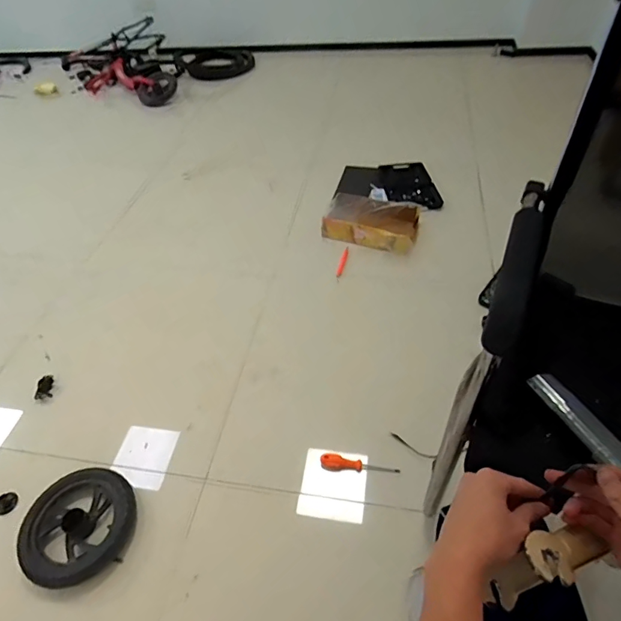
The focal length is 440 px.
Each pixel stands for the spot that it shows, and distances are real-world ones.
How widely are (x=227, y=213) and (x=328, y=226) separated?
478 millimetres

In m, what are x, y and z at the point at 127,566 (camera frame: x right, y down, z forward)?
(-0.424, 0.592, 1.009)

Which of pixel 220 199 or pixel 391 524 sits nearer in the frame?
pixel 391 524

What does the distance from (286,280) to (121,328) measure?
589 millimetres

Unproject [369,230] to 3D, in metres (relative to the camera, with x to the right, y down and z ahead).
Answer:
(0.221, -0.297, 1.633)

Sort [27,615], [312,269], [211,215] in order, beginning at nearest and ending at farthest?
[27,615]
[312,269]
[211,215]

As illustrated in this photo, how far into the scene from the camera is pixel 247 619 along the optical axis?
1.03 meters

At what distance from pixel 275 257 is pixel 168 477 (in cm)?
83.5

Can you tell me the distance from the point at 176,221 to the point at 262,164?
51.2cm

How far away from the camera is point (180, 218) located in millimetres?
1949

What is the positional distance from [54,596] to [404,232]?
1.47 meters

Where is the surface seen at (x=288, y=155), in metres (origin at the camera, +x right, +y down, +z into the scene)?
(-0.105, -0.740, 2.092)

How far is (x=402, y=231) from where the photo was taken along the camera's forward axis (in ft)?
5.37

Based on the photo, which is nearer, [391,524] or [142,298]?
[391,524]

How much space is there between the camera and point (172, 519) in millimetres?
1080

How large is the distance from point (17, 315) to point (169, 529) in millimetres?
1059

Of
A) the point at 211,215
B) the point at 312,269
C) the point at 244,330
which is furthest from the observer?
the point at 211,215

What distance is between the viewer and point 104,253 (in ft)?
6.10

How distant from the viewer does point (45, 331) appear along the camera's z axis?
1.54 meters

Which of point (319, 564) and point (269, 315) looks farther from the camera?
point (269, 315)

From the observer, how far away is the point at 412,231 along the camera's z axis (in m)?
1.66

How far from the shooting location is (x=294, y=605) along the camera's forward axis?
1071 mm

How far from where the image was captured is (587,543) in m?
0.43
